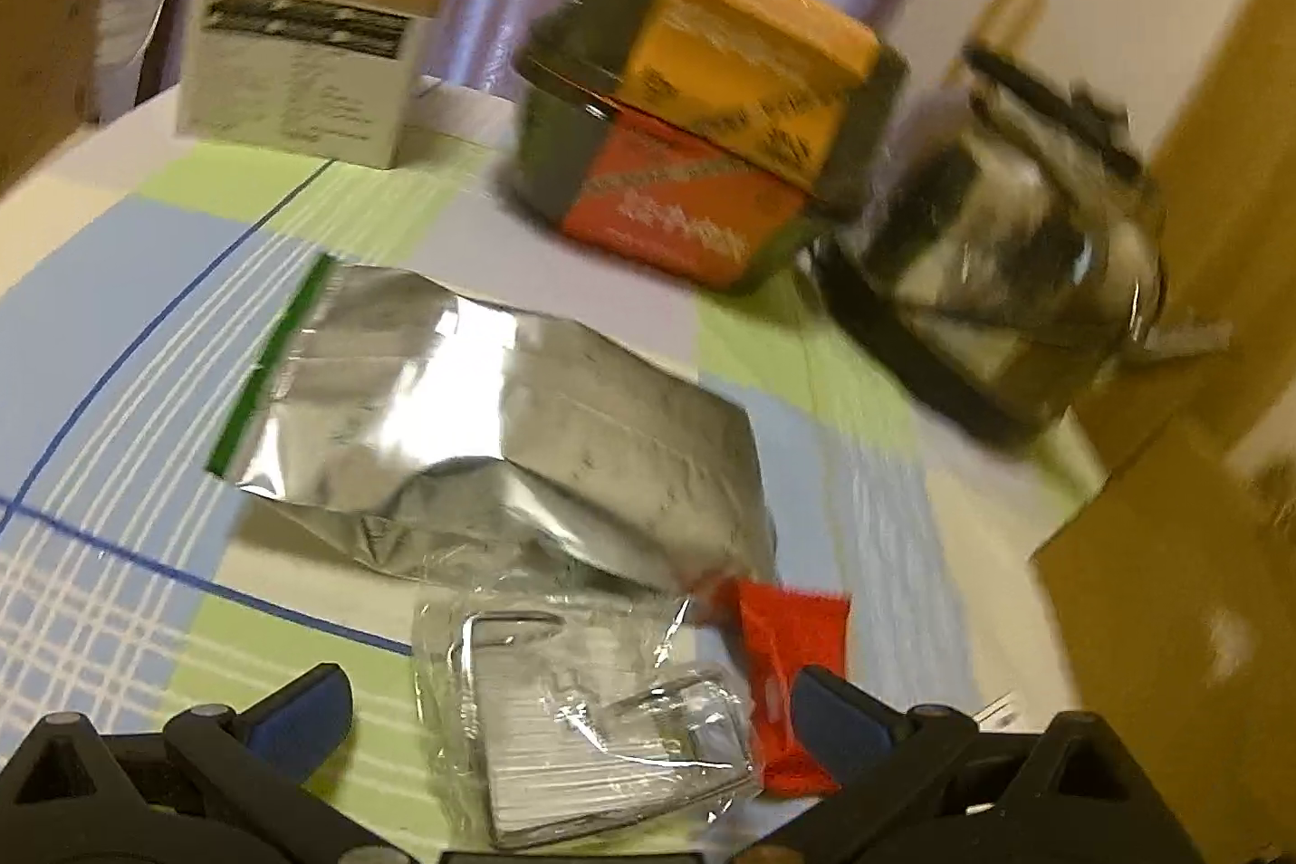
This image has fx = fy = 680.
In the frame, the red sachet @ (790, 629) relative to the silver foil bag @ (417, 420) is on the right.
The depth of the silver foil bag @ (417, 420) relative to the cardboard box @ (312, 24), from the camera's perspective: closer.
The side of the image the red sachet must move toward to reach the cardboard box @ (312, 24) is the left.
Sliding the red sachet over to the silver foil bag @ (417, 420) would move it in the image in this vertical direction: up.
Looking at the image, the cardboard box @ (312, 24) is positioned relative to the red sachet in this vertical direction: up.
